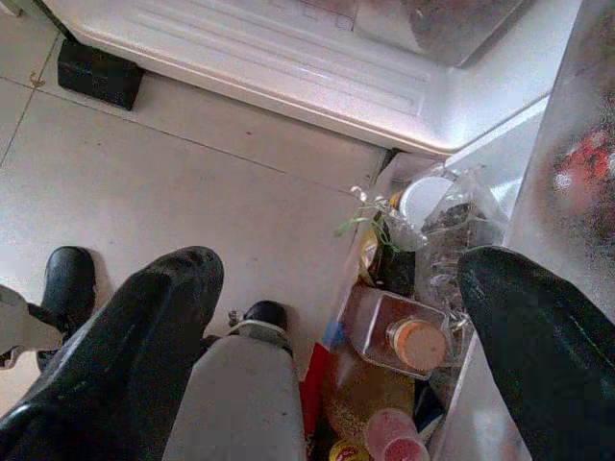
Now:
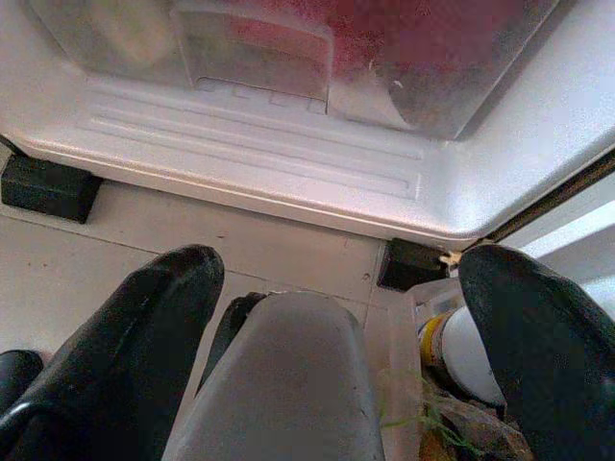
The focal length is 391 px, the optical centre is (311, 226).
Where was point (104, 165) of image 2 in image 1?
[148, 58]
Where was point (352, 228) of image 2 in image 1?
[360, 135]
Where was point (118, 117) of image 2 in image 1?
[164, 14]
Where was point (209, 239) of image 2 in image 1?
[237, 134]
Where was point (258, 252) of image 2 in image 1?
[278, 148]
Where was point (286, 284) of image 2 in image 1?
[301, 178]
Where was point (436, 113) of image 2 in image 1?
[447, 42]
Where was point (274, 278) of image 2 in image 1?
[291, 172]
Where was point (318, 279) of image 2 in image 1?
[327, 176]
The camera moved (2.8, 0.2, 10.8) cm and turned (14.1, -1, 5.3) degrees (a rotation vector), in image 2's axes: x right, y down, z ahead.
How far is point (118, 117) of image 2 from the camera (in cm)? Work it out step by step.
Match in image 1: (164, 14)
Lens distortion: small
Corrected for the turn = (164, 14) rotated by (-14.1, 1, -5.3) degrees = (171, 139)
Disparity in x = 171 − 118 = 53 px
Pixels from centre = 171 − 311 = -140 px
Depth = (focal length × move right − pixels from centre × move ahead) ÷ disparity = (391 × 2.8 − (-140) × 10.8) ÷ 53 = (1094.8 − (-1512)) ÷ 53 = 2606.8 ÷ 53 = 49.2 cm
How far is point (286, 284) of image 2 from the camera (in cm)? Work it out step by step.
Match in image 1: (301, 178)
Lens distortion: small
Corrected for the turn = (301, 178) rotated by (-14.1, 1, -5.3) degrees = (308, 275)
Disparity in x = 308 − 286 = 22 px
Pixels from centre = 308 − 311 = -3 px
Depth = (focal length × move right − pixels from centre × move ahead) ÷ disparity = (391 × 2.8 − (-3) × 10.8) ÷ 22 = (1094.8 − (-32.4)) ÷ 22 = 1127.2 ÷ 22 = 51.2 cm
